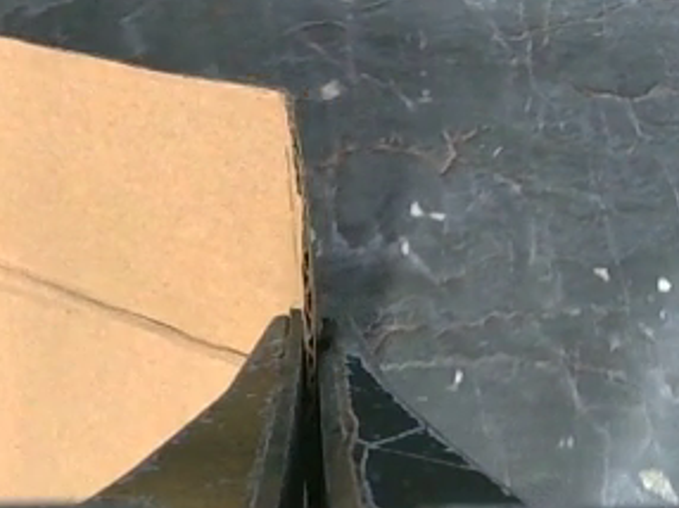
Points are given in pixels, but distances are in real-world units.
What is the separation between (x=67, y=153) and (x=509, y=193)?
3.94 inches

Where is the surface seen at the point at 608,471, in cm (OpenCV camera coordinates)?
(6.3, 5.1, 21.8)

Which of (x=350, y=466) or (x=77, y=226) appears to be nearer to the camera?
(x=350, y=466)

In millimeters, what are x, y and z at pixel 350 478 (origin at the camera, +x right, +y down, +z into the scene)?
(1, 20, 84)

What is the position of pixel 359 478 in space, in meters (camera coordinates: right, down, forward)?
(0.002, 0.020, 0.084)

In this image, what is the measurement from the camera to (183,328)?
19.1 centimetres

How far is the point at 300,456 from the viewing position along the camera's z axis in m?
0.10

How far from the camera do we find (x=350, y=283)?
24.3 centimetres

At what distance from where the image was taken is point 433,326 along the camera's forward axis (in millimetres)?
234

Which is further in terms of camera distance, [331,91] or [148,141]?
[331,91]

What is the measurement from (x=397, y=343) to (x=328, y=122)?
0.06m

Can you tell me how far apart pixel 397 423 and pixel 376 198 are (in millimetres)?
140

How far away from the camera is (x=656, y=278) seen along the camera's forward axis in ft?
0.67

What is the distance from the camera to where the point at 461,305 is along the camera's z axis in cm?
22.9

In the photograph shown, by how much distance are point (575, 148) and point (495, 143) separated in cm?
1.9

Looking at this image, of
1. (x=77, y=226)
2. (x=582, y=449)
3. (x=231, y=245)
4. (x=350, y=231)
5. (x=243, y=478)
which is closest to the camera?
(x=243, y=478)

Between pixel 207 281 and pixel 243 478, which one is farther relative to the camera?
pixel 207 281

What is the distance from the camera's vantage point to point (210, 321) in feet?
0.61

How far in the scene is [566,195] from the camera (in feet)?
0.69

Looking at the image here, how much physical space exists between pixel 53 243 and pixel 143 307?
1.09 inches

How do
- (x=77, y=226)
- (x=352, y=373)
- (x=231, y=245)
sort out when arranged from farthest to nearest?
(x=77, y=226) → (x=231, y=245) → (x=352, y=373)

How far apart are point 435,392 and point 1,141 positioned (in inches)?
4.75

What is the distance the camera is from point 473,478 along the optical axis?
8.6 cm
